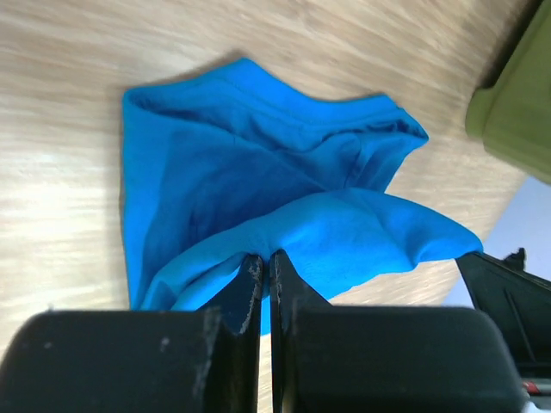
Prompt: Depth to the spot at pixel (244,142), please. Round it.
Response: Roughly 8 inches from the viewpoint.

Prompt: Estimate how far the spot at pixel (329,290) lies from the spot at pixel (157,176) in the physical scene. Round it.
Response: They're about 4 inches apart.

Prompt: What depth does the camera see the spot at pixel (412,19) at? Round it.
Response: The spot at pixel (412,19) sits about 10 inches away.

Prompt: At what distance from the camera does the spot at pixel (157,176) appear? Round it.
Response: Maybe 7 inches.

